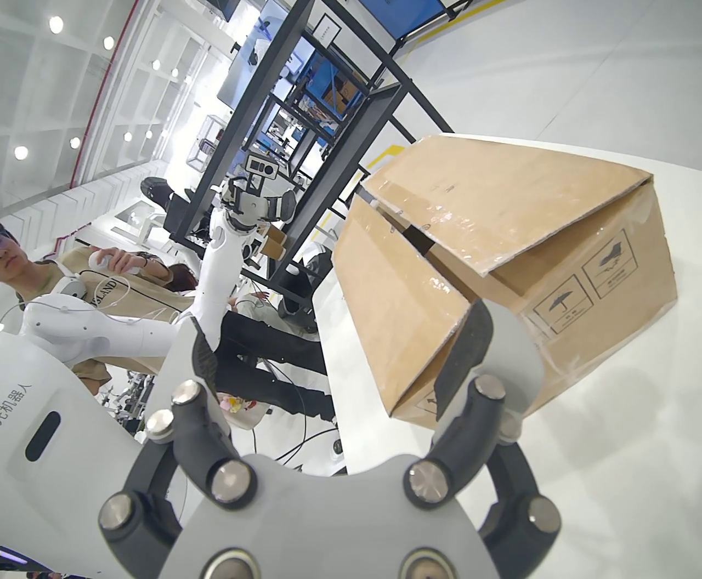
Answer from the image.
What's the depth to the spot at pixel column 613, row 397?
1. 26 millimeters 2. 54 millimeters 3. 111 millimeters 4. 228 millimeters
4.
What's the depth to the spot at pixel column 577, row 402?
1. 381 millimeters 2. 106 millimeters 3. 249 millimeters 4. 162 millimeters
3.
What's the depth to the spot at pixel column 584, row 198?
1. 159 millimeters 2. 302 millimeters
1.
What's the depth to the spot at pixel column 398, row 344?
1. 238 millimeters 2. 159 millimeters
1.
